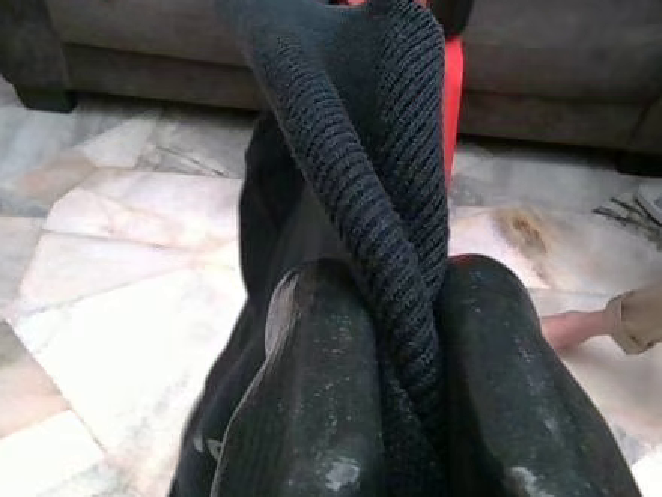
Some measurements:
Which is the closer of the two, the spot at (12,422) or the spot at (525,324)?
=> The spot at (525,324)
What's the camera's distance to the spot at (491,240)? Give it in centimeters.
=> About 127.9 cm
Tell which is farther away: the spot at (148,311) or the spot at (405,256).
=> The spot at (148,311)
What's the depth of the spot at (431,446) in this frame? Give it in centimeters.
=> About 6.8 cm
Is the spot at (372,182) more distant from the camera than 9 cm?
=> No
